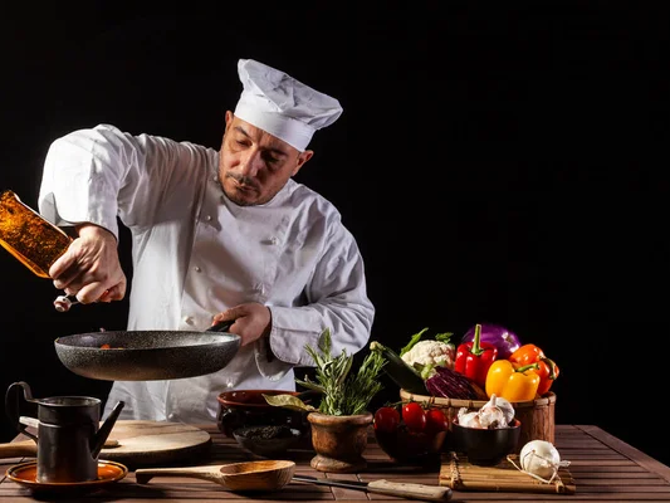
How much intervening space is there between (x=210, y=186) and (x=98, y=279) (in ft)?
3.35

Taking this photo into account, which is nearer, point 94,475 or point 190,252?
point 94,475

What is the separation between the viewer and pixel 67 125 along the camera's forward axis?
3781mm

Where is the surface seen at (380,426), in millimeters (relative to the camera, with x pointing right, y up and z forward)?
(109, -422, 2222)

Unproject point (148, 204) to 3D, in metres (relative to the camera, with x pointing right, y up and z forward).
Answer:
(-0.65, 0.16, 3.20)

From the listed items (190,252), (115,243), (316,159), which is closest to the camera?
(115,243)

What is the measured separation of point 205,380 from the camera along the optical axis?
3.14 m

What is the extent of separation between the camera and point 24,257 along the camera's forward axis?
2269 mm

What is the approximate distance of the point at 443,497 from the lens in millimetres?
1918

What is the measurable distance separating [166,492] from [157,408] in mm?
1244

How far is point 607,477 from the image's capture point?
222 cm

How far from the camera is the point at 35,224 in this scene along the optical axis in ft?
7.46

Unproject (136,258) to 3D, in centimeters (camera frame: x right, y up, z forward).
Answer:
(-72, -3, 333)

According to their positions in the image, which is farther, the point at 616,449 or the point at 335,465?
the point at 616,449

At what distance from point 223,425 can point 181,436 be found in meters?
0.14

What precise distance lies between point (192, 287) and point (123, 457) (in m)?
1.12

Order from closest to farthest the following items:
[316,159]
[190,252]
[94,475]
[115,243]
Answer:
[94,475] < [115,243] < [190,252] < [316,159]

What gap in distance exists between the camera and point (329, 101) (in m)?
3.22

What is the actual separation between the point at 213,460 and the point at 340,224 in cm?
144

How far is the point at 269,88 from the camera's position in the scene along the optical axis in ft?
10.2

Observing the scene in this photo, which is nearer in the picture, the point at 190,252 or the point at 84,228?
the point at 84,228

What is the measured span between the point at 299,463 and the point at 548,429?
652 mm

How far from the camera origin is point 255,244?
3.27 metres
